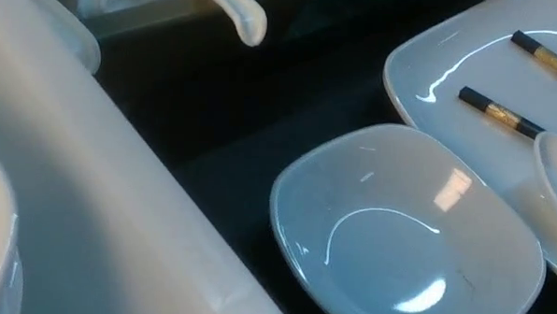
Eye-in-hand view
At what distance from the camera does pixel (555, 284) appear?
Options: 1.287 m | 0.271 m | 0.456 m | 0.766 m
0.456 m
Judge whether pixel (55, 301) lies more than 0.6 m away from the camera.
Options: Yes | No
No
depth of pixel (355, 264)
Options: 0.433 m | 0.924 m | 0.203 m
0.433 m
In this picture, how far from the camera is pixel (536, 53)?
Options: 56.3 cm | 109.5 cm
56.3 cm
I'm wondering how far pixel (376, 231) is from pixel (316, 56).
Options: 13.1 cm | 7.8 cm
13.1 cm
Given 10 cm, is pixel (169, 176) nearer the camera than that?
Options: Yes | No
No
